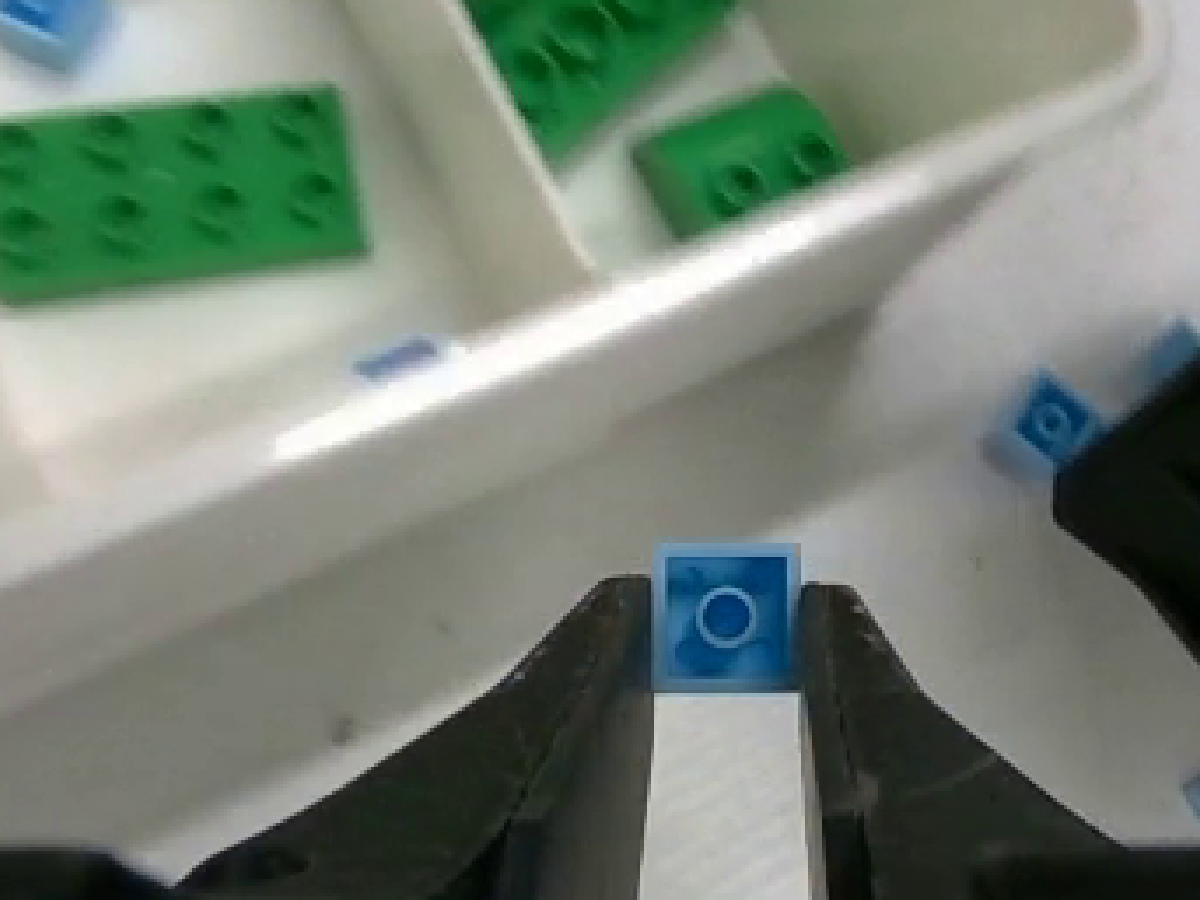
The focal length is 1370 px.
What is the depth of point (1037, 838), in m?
0.08
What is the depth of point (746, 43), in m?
0.29
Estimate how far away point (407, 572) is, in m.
0.25
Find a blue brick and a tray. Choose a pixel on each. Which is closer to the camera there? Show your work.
Blue brick: pixel (725, 618), depth ≈ 14.3 cm
Tray: pixel (865, 229), depth ≈ 18.5 cm
Depths: 14.3 < 18.5
Closer to the camera: blue brick
